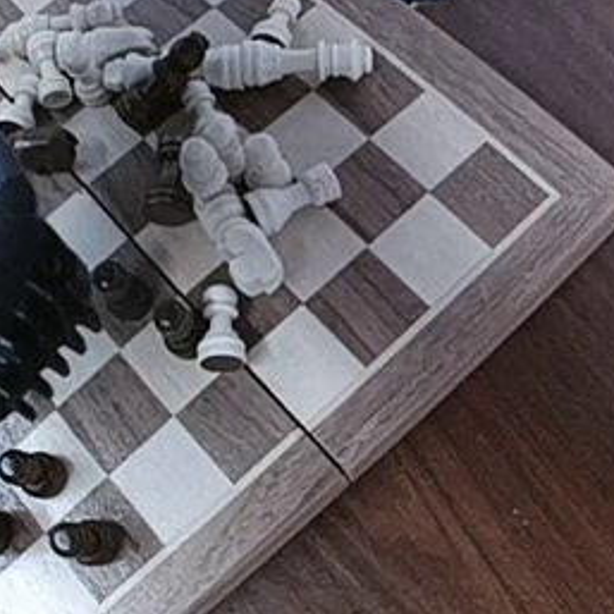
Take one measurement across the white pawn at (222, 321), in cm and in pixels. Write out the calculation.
Physical size ≈ 2.8 cm
Opposite edges: (222, 285), (222, 371)
Apparent size = 371 - 285 = 86 px
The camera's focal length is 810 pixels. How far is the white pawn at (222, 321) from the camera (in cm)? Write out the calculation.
Distance = focal length * physical size / apparent size = 810 * 2.8 / 86 = 26.4 cm
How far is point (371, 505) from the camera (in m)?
0.271
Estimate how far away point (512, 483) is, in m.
0.268
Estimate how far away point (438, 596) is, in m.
0.258
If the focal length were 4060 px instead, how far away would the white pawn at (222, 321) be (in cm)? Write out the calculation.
Distance = focal length * physical size / apparent size = 4060 * 2.8 / 86 = 132.2 cm
